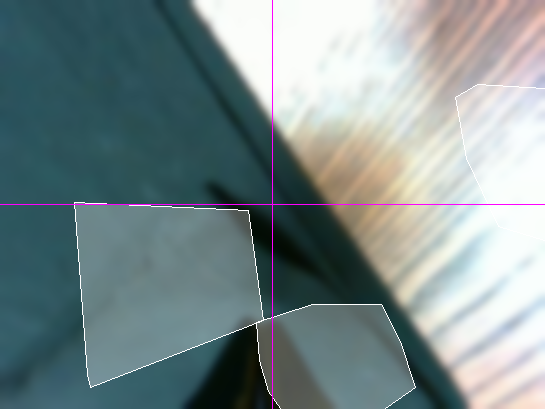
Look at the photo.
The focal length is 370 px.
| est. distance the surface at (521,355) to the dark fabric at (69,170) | 15 centimeters. |
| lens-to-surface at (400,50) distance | 8 centimeters. |
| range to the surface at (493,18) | 8 centimeters. |
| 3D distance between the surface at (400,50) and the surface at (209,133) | 5 centimeters. |
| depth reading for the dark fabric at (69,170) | 12 centimeters. |
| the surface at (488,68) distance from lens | 8 centimeters. |
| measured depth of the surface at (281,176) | 11 centimeters. |
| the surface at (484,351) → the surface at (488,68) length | 8 centimeters. |
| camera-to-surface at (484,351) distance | 11 centimeters. |
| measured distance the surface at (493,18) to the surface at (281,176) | 6 centimeters. |
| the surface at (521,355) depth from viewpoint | 11 centimeters. |
